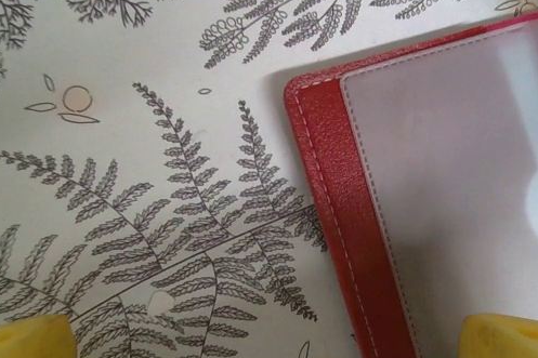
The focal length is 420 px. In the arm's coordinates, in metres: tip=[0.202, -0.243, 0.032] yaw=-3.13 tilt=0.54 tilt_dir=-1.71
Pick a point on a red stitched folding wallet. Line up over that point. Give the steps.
Red stitched folding wallet: at (459, 151)
Where the gripper would land: (275, 311)
Error right in the image: about 0.048 m
Error up in the image: about 0.041 m
Image right, in the arm's axes = (cos(yaw), sin(yaw)) = (cos(-3.13), sin(-3.13)) = (-1.000, -0.012)
Image up, in the arm's axes = (-sin(yaw), cos(yaw)) = (0.012, -1.000)
Move = error right * image right + error up * image up = 0.048 * (-1.000, -0.012) + 0.041 * (0.012, -1.000) = (-0.048, -0.042) m
Goal = tip + move = (0.202, -0.243) + (-0.048, -0.042) = (0.154, -0.285) m
Distance to move = sqrt((-0.048)^2 + (-0.042)^2) = 0.064 m
Lined up before the move (within 0.02 m)? 0.064 >= 0.02, so no
